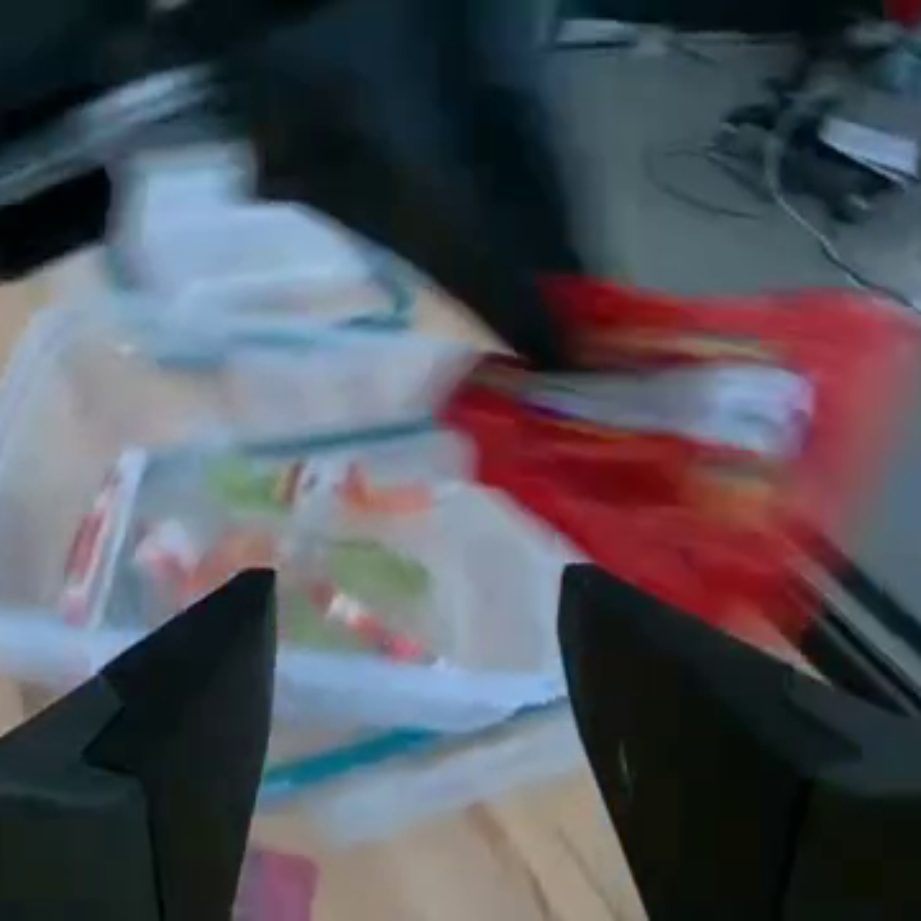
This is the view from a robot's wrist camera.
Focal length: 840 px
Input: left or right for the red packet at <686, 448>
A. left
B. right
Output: B
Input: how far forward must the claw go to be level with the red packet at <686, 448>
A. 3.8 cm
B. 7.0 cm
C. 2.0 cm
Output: A
